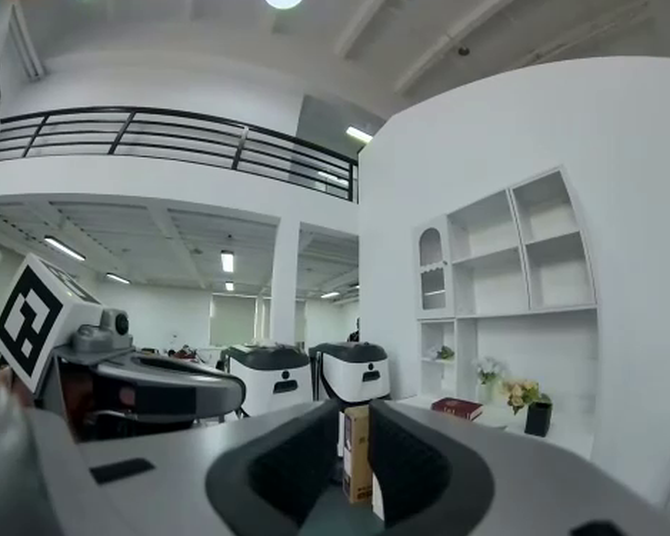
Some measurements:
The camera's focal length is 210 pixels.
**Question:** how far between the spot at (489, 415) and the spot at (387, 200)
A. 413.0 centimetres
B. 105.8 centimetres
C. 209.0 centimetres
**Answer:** C. 209.0 centimetres

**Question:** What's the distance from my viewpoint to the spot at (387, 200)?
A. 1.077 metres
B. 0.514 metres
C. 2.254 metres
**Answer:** C. 2.254 metres

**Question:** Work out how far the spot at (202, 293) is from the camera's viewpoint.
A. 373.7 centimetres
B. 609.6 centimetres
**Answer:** B. 609.6 centimetres

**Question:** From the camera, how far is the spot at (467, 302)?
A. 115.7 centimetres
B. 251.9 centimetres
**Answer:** A. 115.7 centimetres

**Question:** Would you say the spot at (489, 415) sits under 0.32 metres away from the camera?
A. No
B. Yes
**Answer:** A. No

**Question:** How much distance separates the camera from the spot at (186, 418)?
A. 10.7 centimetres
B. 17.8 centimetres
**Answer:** A. 10.7 centimetres

